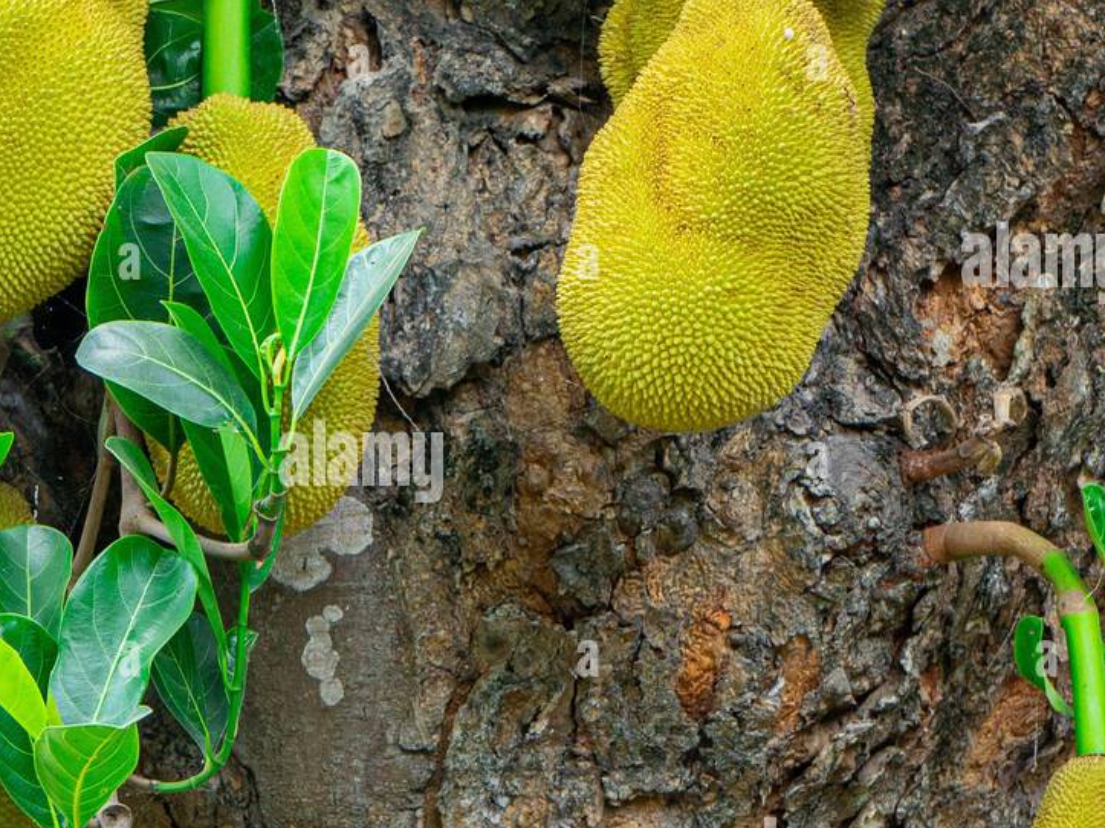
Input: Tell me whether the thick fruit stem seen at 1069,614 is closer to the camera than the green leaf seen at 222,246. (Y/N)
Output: N
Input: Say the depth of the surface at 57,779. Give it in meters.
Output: about 1.855 meters
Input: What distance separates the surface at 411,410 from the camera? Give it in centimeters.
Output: about 211.7 centimeters
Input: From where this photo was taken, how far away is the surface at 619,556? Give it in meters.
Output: about 2.133 meters
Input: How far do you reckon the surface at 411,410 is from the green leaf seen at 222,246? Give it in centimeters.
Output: about 31.3 centimeters
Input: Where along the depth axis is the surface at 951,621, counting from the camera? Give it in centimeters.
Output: about 221.3 centimeters
